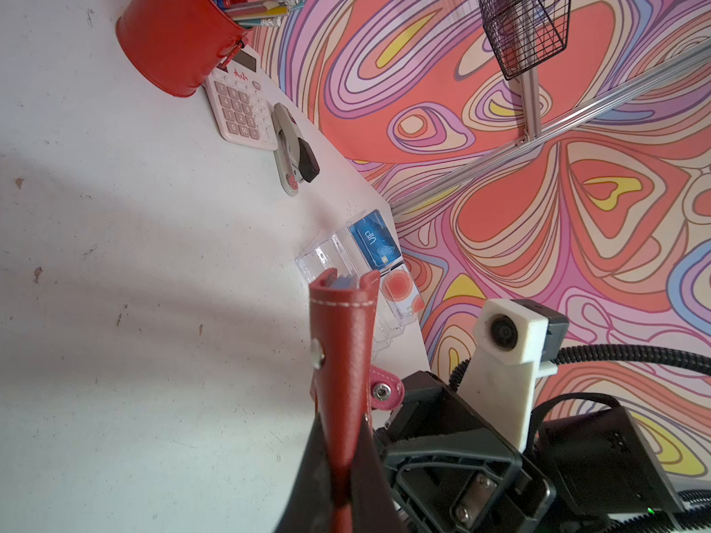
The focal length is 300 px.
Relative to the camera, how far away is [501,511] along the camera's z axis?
17.6cm

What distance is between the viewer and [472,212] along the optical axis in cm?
93.2

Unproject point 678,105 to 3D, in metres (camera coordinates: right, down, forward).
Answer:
(0.758, -0.357, 0.747)

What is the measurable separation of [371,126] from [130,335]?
27.73 inches

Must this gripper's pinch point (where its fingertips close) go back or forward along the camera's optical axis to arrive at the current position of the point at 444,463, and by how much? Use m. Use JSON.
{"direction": "forward", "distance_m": 0.064}

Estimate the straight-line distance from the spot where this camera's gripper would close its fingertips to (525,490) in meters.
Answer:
0.14

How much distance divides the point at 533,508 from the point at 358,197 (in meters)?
0.68

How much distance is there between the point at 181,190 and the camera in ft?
1.01

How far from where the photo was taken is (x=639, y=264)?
0.70m

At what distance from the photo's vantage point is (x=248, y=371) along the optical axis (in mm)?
306

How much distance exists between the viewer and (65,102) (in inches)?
9.25

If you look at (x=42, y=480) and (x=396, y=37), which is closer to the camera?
(x=42, y=480)

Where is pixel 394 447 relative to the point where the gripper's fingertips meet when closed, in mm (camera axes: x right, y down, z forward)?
(26, 34, 56)

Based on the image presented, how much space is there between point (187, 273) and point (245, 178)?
6.87 inches

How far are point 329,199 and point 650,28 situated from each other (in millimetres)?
794

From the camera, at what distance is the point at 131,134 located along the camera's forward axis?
277 mm

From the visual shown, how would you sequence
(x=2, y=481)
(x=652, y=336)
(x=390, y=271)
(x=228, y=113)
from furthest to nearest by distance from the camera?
(x=652, y=336)
(x=390, y=271)
(x=228, y=113)
(x=2, y=481)

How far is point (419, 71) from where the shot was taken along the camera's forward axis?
673mm

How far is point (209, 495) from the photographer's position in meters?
0.24

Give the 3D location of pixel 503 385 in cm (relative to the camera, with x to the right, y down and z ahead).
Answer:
(9.2, 7.0, 19.5)

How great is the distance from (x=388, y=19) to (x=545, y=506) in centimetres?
69.4

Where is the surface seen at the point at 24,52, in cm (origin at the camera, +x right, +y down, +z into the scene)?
(-26.7, -16.1, 22.0)

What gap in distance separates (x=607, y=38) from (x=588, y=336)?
2.036 ft

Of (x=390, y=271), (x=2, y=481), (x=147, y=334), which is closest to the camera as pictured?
(x=2, y=481)

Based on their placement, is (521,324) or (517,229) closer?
(521,324)

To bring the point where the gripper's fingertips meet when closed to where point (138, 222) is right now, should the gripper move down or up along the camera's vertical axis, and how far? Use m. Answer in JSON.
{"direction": "up", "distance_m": 0.087}

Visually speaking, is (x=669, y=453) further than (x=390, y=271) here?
Yes
